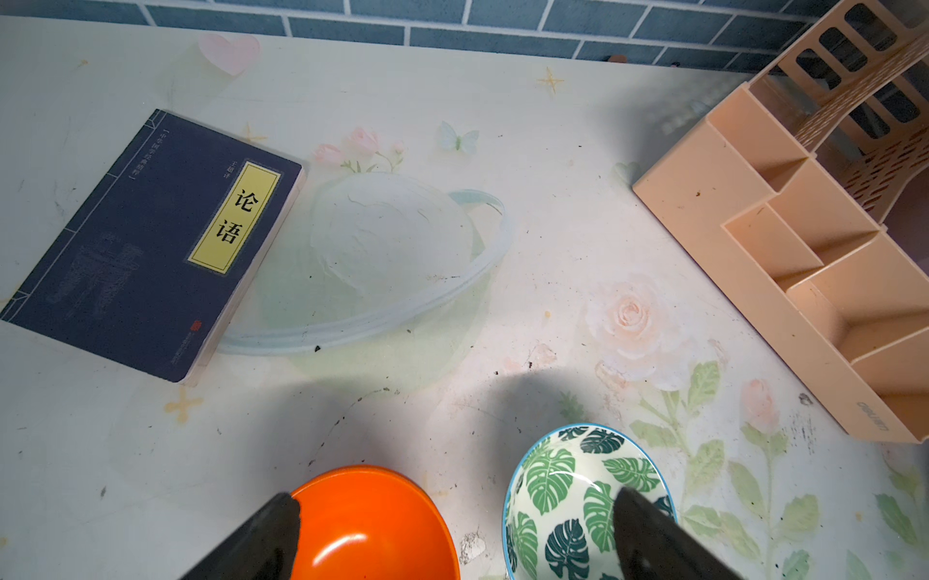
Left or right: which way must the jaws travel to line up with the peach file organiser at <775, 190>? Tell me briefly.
Going by the photo, right.

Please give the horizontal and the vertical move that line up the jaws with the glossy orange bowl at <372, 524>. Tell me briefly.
Slide 0.053 m to the left and 0.124 m down.

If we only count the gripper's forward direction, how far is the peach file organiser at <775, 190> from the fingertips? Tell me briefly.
Approx. 0.219 m.

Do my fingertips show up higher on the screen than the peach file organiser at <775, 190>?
Nope.

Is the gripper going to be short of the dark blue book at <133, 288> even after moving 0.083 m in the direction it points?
Yep.

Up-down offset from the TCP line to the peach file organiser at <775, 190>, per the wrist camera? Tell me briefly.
The peach file organiser at <775, 190> is 0.047 m up.

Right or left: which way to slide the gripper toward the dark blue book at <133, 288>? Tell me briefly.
Easy: left.

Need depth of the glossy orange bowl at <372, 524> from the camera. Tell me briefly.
Maybe 0.210 m.

